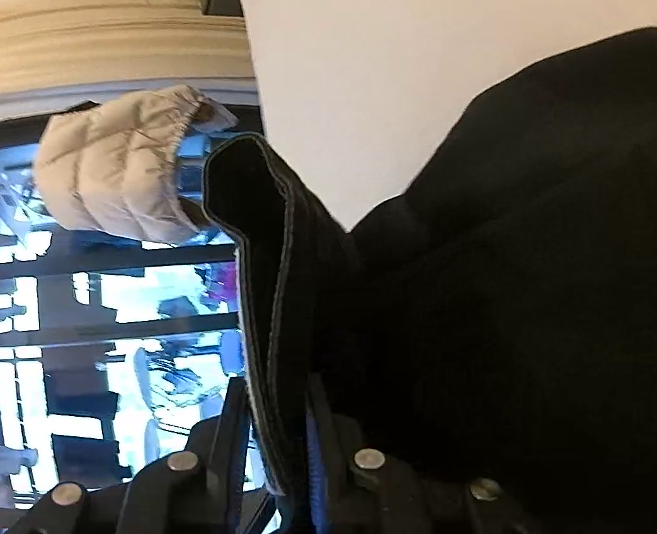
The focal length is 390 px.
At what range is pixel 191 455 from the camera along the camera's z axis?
7.6 cm

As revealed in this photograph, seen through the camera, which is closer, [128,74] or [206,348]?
[128,74]

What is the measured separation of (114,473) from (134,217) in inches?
68.18

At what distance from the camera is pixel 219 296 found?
243.7cm

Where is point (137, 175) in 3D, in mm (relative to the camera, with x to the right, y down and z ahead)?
(-539, -270, 997)

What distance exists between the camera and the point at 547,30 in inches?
4.89

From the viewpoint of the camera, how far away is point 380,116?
26.3cm

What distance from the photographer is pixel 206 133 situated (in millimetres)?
1251

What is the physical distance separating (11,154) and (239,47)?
1162 mm

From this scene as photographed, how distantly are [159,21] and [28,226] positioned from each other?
1.555 m

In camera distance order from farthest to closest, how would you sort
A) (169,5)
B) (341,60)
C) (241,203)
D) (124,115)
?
1. (169,5)
2. (124,115)
3. (341,60)
4. (241,203)

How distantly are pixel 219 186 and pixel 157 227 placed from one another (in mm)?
1105

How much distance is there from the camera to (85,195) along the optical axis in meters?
0.982

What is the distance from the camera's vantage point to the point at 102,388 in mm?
1974

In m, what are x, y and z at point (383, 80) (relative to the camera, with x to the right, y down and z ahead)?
(0.043, -0.131, 0.252)

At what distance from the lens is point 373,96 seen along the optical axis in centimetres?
26.6

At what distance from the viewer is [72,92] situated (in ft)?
3.907

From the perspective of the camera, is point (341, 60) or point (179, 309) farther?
point (179, 309)

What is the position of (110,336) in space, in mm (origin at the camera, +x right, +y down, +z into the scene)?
(-722, 230, 1136)

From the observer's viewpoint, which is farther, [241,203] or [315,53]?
[315,53]

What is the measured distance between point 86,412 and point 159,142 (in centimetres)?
181.3

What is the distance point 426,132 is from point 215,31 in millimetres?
1623

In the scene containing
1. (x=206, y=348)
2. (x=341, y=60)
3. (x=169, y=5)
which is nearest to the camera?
(x=341, y=60)
